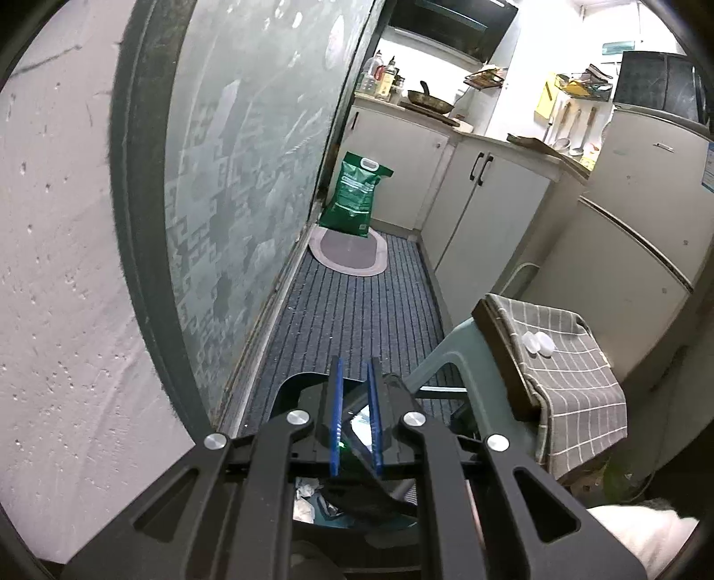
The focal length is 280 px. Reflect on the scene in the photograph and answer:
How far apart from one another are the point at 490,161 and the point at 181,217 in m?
1.06

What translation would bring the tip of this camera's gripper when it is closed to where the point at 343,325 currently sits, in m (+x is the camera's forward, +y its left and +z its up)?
(0.771, 0.035, -0.064)

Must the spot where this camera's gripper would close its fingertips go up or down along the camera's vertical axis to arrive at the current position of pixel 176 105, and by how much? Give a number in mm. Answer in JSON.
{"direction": "up", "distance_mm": 161}

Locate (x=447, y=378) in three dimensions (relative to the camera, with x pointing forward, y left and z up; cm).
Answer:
(83.8, -30.5, -27.0)

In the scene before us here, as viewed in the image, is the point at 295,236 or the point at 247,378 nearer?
the point at 247,378

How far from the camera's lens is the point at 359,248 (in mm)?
1347

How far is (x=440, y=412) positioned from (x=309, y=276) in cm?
68.1

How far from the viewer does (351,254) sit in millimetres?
1287

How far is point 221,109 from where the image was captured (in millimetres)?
177

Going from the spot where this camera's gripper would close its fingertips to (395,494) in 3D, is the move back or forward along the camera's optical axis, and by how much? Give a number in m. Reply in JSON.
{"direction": "forward", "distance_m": 0.026}

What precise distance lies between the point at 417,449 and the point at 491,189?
100.1cm

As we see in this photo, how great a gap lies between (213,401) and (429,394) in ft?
1.50

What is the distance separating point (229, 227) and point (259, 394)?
46.6 cm

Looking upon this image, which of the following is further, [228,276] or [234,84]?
[228,276]

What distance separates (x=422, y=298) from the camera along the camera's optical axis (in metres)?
1.16

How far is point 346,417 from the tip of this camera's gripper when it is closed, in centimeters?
8.3

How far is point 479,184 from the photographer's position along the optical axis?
3.062 ft

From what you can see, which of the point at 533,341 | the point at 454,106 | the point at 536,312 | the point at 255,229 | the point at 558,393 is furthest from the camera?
the point at 454,106

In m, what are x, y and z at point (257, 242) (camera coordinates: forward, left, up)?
(0.453, 0.170, 0.094)

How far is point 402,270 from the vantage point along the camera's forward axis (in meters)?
1.31

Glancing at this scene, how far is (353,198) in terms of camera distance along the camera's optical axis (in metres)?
1.35

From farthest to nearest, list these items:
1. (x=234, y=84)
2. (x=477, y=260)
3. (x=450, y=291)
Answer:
(x=450, y=291)
(x=477, y=260)
(x=234, y=84)

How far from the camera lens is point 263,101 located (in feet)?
0.82

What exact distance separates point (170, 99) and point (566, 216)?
80.4 centimetres

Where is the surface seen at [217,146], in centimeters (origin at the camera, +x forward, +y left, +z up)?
(20.3, 12.6, 13.9)

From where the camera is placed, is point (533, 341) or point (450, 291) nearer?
point (533, 341)

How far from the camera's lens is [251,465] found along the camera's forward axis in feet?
0.19
